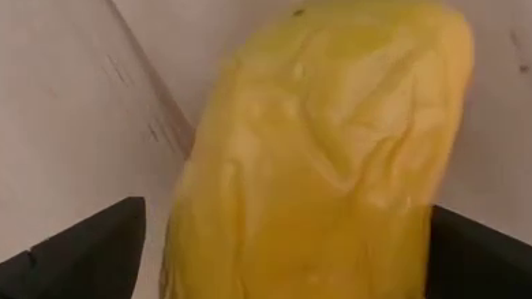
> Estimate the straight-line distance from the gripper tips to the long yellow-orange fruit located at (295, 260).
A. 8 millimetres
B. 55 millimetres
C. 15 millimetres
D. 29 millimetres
D.
